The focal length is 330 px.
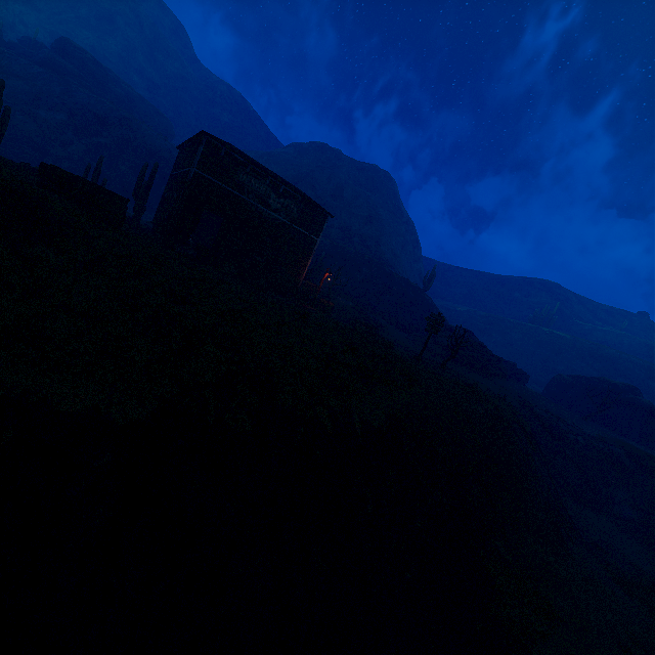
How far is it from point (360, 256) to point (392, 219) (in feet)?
74.7

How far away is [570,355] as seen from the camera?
55.8 metres

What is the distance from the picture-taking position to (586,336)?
73.2m

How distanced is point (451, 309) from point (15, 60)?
83.3 meters

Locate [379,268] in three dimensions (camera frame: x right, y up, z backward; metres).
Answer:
(6.73, 7.66, -42.62)

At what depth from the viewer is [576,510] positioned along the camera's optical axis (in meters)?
22.1

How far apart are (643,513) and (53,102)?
68.8 meters

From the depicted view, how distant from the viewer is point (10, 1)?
188ft

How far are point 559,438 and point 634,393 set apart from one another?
708 inches

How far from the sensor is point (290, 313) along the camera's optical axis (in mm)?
16672

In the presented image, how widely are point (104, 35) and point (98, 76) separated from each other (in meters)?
38.8

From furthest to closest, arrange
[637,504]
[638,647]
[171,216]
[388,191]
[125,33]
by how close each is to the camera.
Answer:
[125,33], [388,191], [637,504], [171,216], [638,647]

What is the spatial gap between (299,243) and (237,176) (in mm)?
6223

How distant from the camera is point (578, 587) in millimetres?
12883

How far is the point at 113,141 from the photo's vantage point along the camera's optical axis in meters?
40.7

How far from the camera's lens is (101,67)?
1938 inches

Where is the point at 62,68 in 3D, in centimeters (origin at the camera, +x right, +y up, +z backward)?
(-3451, 3384, -4272)

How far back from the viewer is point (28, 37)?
48000 mm

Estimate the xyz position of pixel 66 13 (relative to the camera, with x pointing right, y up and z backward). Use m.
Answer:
(-50.98, 61.15, -63.84)

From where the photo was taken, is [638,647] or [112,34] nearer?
[638,647]

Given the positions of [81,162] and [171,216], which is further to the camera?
[81,162]

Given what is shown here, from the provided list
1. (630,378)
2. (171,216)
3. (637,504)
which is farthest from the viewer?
(630,378)

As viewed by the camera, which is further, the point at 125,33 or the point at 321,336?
the point at 125,33
